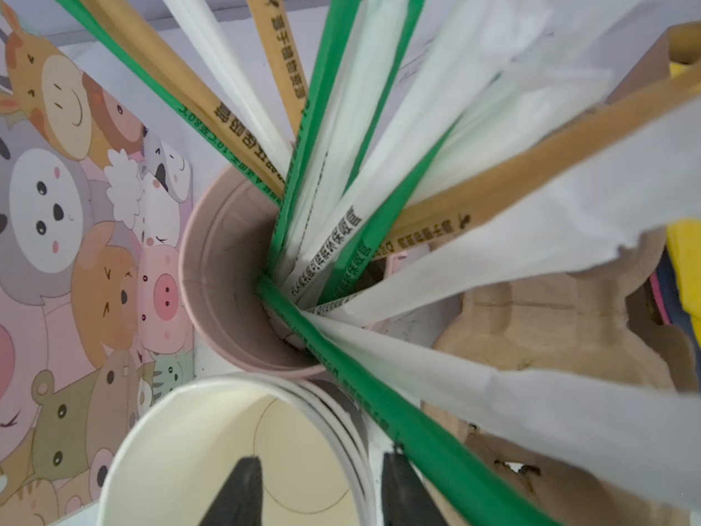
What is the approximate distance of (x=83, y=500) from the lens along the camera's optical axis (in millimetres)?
158

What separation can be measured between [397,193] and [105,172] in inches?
6.37

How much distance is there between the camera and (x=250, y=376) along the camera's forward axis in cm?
13.2

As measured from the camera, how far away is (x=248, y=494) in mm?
80

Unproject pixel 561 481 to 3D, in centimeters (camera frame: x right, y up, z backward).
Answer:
(10.7, -10.6, -20.4)

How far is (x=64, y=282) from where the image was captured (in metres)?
0.147

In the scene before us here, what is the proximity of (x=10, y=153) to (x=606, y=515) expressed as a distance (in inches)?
11.33

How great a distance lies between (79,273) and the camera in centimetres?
15.6

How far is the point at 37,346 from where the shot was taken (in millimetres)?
134

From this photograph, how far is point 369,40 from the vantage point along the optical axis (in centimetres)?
9.9

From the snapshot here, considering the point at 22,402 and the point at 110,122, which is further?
the point at 110,122

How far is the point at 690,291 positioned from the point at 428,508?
0.199 metres

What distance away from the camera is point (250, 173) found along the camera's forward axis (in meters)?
0.138

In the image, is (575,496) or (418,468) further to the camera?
(575,496)

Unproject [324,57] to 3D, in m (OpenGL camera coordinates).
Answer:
(-0.008, 0.056, -0.108)

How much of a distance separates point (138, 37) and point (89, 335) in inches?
4.94

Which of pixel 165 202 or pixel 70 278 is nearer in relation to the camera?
pixel 70 278

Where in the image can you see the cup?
(166, 486)
